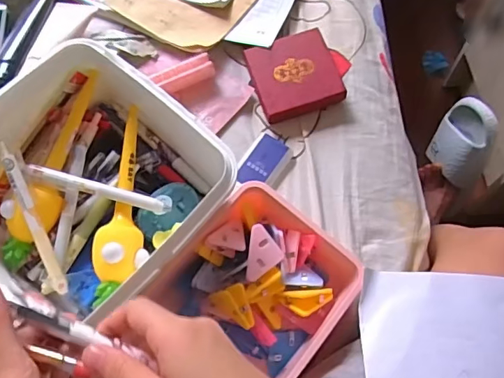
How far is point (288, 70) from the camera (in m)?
0.519
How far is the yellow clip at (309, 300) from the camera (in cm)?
44.6
